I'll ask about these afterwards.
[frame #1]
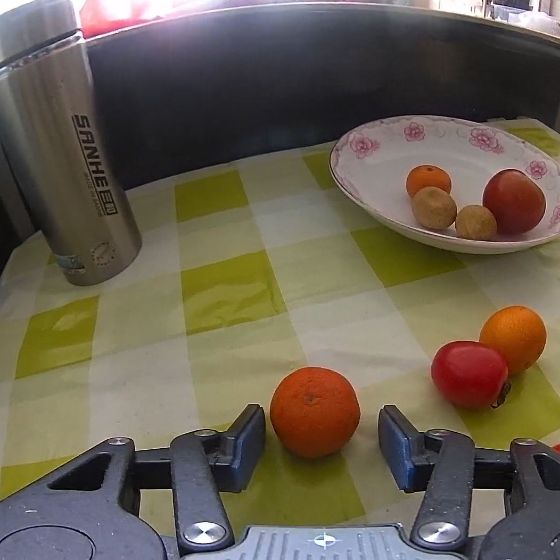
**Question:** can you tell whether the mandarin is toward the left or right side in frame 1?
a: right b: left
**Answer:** a: right

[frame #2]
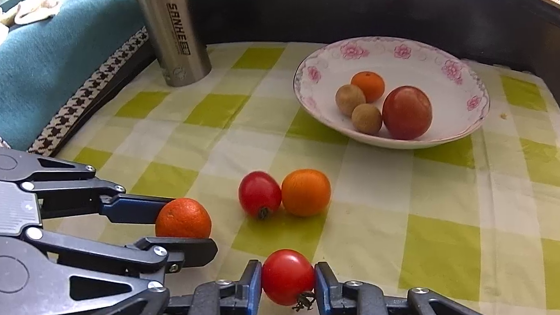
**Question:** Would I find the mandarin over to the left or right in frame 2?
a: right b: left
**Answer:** b: left

